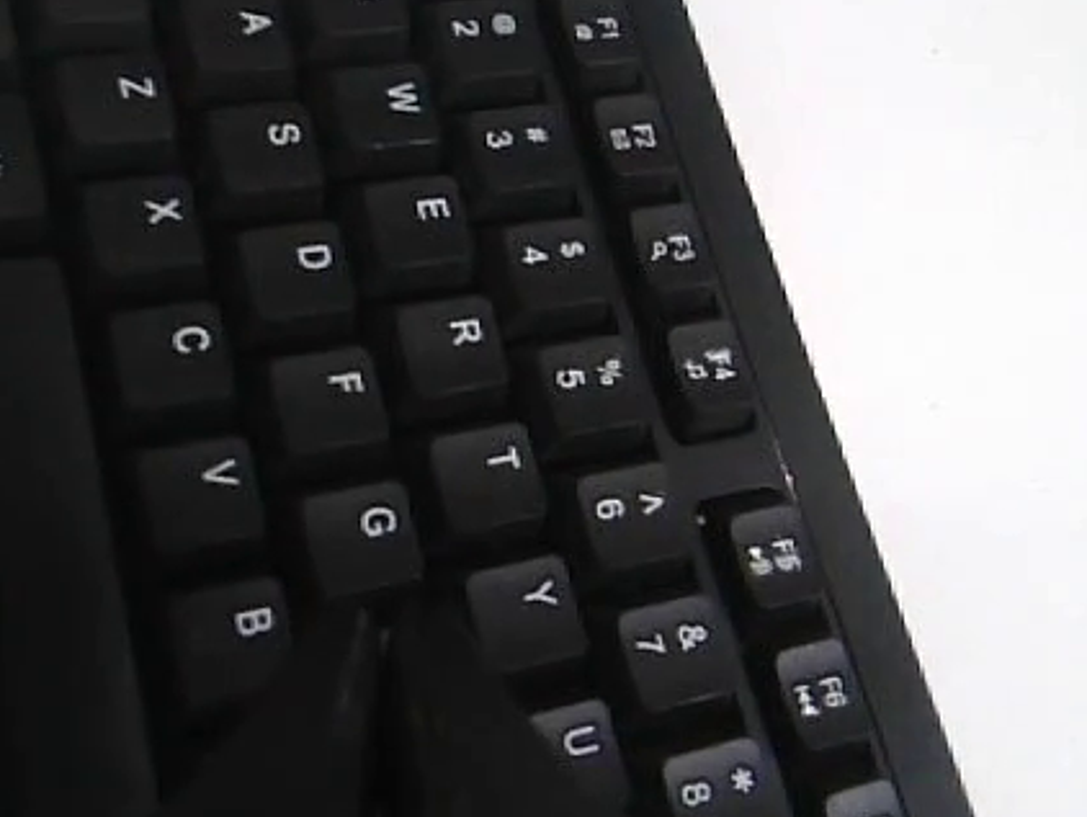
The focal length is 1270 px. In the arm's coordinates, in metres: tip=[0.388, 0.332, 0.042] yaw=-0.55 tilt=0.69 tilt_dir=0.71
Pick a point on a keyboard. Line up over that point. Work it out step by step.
Keyboard: at (251, 240)
Spot straight below the gripper: (298, 770)
Gap right in the picture ≈ -0.008 m
Gap up in the picture ≈ 0.069 m
Picture right, in the arm's axes = (cos(yaw), sin(yaw)) = (cos(-0.55), sin(-0.55)) = (0.853, -0.523)
Picture up, in the arm's axes = (-sin(yaw), cos(yaw)) = (0.523, 0.853)
Move = gap right × picture right + gap up × picture up = -0.008 × (0.853, -0.523) + 0.069 × (0.523, 0.853) = (0.029, 0.063) m
Target = tip + move = (0.388, 0.332) + (0.029, 0.063) = (0.417, 0.395) m
Length of the move = √(0.029² + 0.063²) = 0.069 m
Already lined up (within 0.02 m)? 0.069 ≥ 0.02, so no
